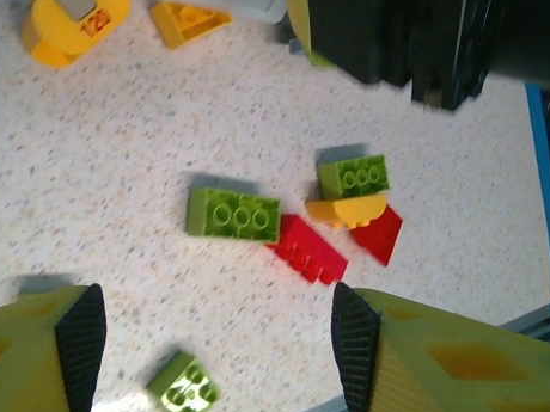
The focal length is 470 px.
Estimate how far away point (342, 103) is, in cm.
41.9
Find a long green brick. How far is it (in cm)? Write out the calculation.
Pixel: (233, 213)
Edge pixels: (231, 238), (236, 191)
Size in pixels = √((236 - 231)² + (238 - 191)²) = 47 px
Real size ≈ 3.2 cm
Depth = focal length · real size / size in pixels = 470 · 3.2 / 47 = 32.0 cm
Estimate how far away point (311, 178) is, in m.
0.384
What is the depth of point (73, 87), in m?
0.284
